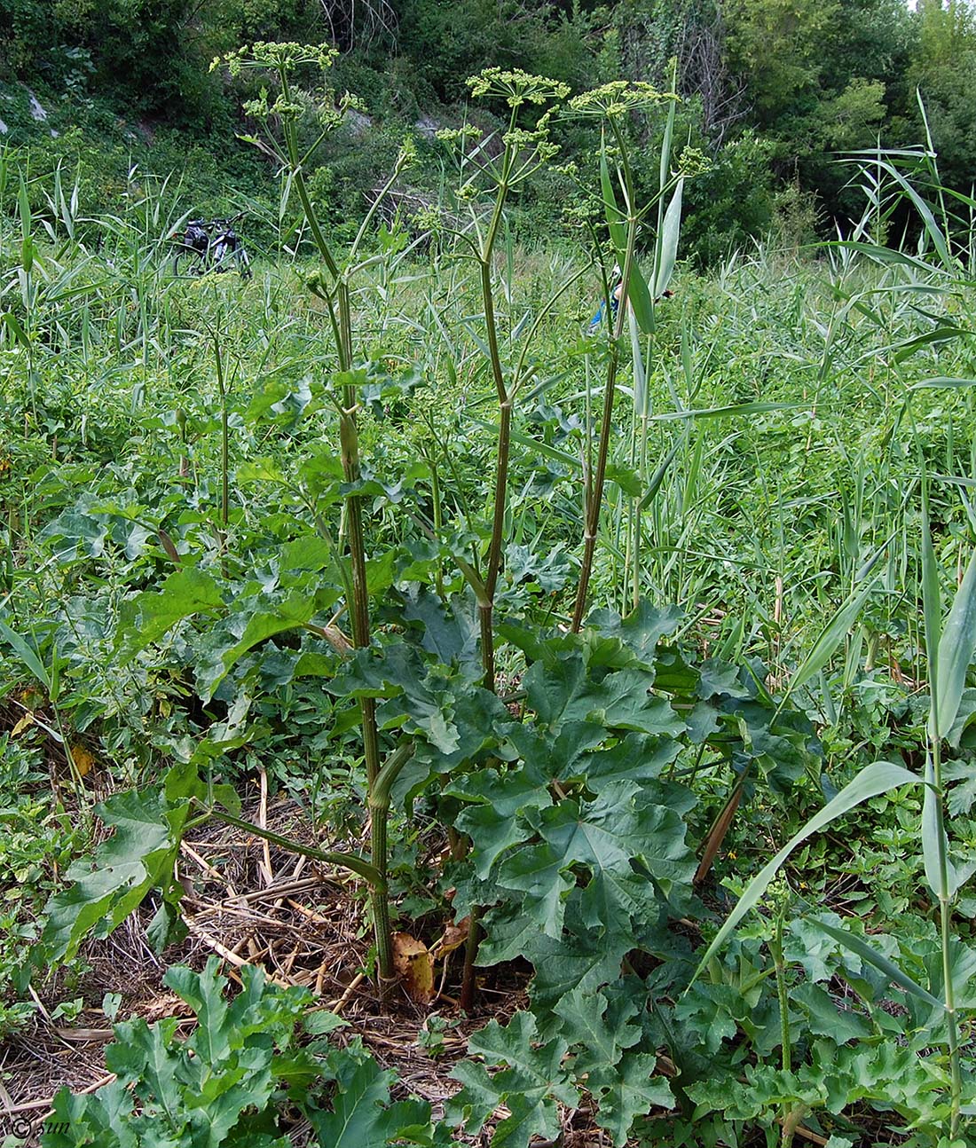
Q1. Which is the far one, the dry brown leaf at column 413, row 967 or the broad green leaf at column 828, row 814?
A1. the dry brown leaf

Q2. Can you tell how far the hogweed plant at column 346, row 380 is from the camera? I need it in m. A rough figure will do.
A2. 2.2 metres

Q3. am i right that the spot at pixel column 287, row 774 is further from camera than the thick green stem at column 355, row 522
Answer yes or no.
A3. yes

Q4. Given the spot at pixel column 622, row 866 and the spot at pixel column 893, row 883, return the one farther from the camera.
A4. the spot at pixel column 893, row 883

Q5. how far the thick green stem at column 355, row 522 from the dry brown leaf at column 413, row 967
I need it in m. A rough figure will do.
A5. 0.8 metres

